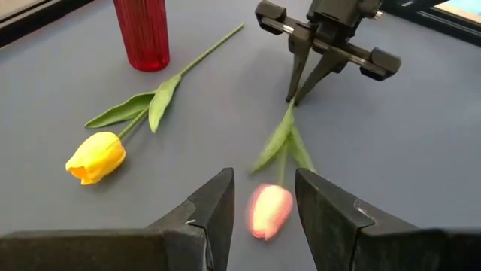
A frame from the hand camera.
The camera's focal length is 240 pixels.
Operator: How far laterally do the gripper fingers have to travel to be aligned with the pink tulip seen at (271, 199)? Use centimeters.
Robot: Just about 1.5 cm right.
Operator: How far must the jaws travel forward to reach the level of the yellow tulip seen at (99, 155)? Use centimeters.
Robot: Roughly 8.7 cm.
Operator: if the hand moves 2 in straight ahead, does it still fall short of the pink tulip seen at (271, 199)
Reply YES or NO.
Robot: YES
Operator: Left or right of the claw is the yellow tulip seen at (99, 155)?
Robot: Pretty sure it's left.
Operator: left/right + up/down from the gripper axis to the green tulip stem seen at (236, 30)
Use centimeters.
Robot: You'd move 2.2 cm left and 8.4 cm up.
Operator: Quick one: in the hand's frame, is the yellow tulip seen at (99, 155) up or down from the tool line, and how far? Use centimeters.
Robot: You'd move 2.7 cm down.
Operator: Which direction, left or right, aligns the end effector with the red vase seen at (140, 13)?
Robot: Pretty sure it's left.
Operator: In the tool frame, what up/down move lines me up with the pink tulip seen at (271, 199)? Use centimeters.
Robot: It's 7.1 cm down.
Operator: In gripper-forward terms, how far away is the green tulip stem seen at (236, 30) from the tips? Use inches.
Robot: It's 13.0 in.
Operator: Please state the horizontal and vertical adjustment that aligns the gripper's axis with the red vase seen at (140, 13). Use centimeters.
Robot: Shift 11.7 cm left and 9.1 cm up.
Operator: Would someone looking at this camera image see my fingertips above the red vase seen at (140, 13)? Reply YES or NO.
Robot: NO.
